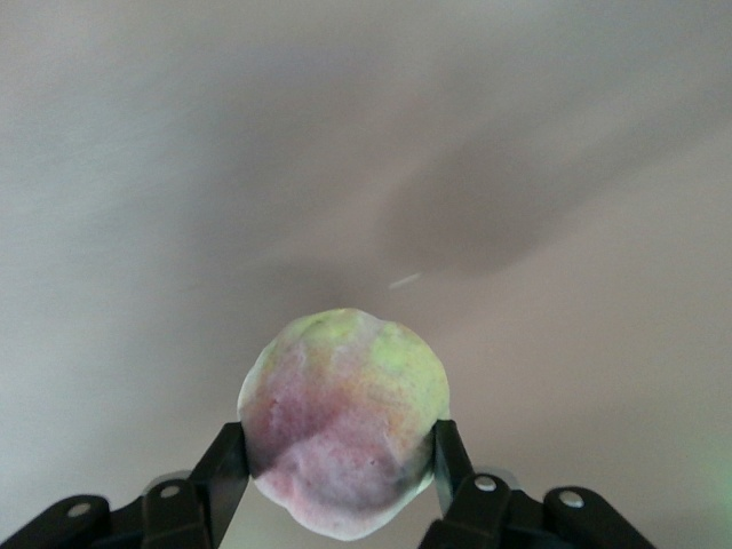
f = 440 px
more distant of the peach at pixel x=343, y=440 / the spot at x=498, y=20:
the spot at x=498, y=20
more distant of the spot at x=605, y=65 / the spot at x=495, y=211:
the spot at x=495, y=211
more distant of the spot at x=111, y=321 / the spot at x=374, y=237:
the spot at x=111, y=321
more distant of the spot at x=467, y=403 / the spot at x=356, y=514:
the spot at x=467, y=403
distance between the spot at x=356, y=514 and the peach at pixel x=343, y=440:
0.9 in
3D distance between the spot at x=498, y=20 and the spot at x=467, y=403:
9.7 in
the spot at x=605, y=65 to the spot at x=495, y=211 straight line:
3.1 in
